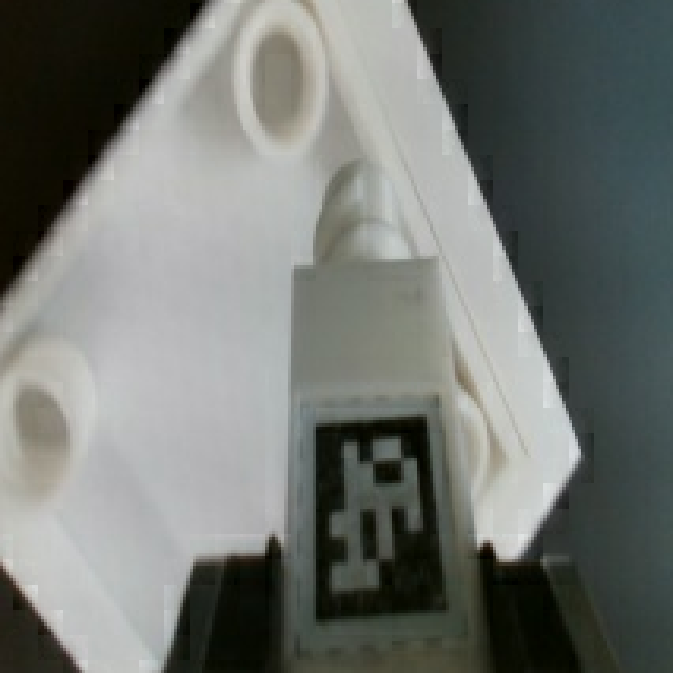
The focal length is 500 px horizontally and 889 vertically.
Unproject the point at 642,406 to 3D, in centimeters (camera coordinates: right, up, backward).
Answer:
(16.4, -2.1, -26.4)

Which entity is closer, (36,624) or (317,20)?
(317,20)

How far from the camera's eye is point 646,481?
0.273 m

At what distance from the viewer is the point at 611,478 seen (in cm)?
26.8

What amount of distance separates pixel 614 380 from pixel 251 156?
0.640 ft

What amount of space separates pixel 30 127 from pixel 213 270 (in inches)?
2.76

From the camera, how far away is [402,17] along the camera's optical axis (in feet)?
0.593

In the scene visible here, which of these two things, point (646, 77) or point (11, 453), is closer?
point (11, 453)

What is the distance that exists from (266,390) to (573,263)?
0.498ft

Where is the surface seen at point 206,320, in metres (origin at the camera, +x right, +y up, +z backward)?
(-0.054, 0.004, -0.208)

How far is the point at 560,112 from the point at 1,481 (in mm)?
251

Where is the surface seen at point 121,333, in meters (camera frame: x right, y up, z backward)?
(-0.086, 0.001, -0.202)

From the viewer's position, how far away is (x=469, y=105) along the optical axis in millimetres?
219

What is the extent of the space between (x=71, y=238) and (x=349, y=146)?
110 mm

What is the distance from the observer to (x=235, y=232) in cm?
20.5

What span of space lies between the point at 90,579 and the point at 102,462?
1.17 inches

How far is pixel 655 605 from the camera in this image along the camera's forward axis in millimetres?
289

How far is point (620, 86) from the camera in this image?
23.2cm

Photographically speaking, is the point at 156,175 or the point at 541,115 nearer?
the point at 156,175

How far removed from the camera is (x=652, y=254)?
0.251 meters

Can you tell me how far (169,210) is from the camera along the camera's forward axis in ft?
0.650

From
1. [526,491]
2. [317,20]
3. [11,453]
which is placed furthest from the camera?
[526,491]

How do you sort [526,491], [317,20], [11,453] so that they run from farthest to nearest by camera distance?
1. [526,491]
2. [11,453]
3. [317,20]
